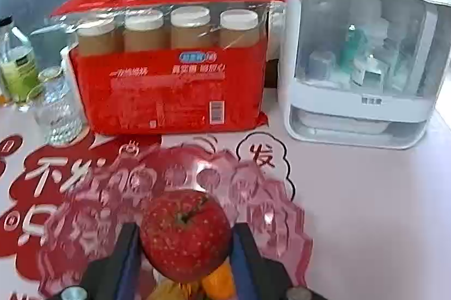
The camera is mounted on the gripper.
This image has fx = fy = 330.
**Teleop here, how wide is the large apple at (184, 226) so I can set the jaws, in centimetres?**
3.1

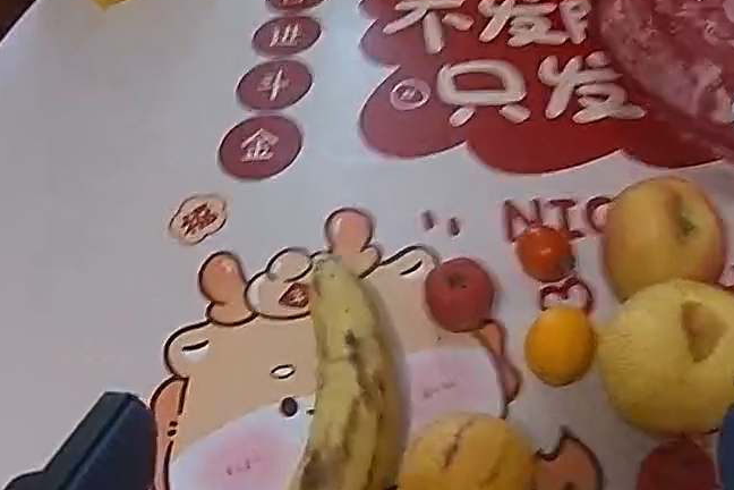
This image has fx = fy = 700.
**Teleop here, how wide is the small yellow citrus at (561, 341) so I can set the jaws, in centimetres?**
3.5

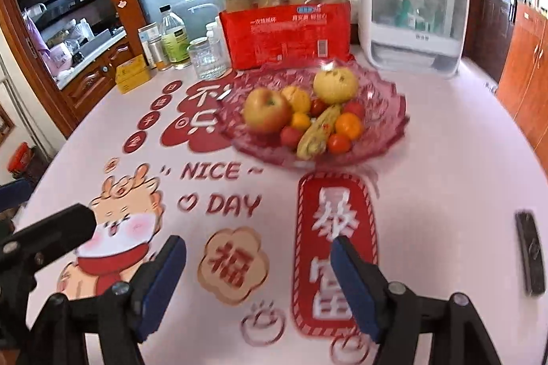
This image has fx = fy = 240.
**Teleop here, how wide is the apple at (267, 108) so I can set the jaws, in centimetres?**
6.7

